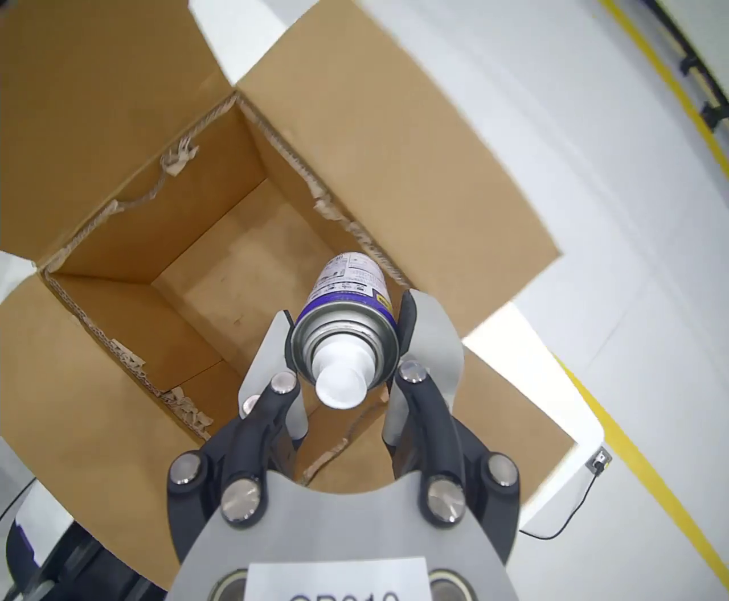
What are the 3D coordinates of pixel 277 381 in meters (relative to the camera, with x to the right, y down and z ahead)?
(-0.027, 0.027, 0.089)

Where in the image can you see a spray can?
[348, 279]

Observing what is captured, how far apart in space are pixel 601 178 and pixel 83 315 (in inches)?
66.22

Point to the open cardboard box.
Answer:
(136, 193)

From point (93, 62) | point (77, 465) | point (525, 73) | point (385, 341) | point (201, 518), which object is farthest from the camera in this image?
point (525, 73)

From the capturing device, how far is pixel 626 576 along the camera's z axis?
1.18 meters

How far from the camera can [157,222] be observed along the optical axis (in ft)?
0.94

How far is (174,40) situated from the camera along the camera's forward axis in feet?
0.54

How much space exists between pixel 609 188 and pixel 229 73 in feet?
4.96

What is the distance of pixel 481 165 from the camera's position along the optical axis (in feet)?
0.76

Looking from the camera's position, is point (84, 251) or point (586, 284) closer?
point (84, 251)

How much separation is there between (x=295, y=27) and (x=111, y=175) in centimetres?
19.6

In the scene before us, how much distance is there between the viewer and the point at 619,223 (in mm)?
1164

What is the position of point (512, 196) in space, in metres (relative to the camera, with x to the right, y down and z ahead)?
(0.132, -0.089, 0.236)

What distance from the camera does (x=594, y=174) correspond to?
3.765 feet

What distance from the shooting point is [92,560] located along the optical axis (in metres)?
0.57

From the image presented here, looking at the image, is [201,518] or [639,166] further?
[639,166]

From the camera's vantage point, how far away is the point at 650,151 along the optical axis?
1198mm

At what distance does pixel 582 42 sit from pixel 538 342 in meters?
1.64
